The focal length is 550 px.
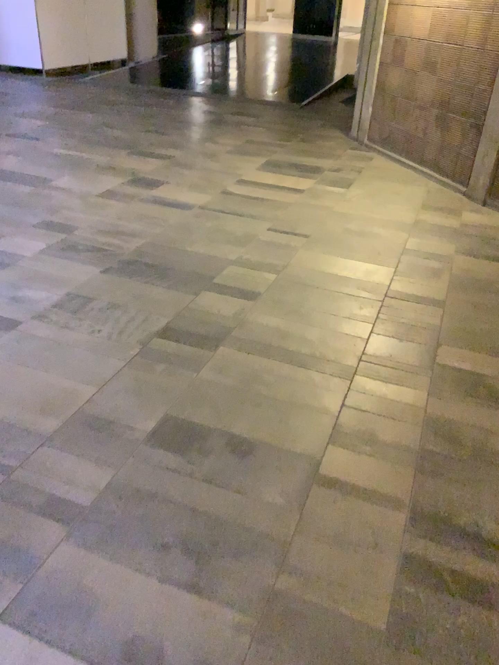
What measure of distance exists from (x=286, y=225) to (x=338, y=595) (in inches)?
107

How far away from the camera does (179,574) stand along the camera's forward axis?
1497 millimetres

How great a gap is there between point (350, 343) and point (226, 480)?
3.36 feet

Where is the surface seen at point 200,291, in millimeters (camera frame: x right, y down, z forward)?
(-256, -182, 2924)

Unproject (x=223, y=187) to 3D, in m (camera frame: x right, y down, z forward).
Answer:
(-0.20, -1.12, 4.47)

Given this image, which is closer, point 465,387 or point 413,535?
point 413,535

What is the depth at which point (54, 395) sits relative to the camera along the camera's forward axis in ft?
6.97

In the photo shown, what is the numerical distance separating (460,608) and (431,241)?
2686mm

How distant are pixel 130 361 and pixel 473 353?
153cm

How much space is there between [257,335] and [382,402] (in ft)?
2.19

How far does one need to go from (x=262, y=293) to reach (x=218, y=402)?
0.94 metres

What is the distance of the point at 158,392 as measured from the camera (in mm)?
2174

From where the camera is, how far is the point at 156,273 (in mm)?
3086

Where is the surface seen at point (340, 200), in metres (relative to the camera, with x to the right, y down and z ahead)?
(0.73, -0.99, 4.36)

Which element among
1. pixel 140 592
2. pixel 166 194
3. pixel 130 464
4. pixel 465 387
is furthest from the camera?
pixel 166 194

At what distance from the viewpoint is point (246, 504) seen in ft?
5.64

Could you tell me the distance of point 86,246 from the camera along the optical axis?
10.9 feet

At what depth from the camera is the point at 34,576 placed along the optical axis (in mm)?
1469

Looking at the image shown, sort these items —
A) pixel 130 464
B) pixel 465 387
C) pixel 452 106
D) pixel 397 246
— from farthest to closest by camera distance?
1. pixel 452 106
2. pixel 397 246
3. pixel 465 387
4. pixel 130 464

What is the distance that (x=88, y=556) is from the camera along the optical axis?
153 cm

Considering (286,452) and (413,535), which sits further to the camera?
(286,452)

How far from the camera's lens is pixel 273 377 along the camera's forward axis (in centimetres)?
230
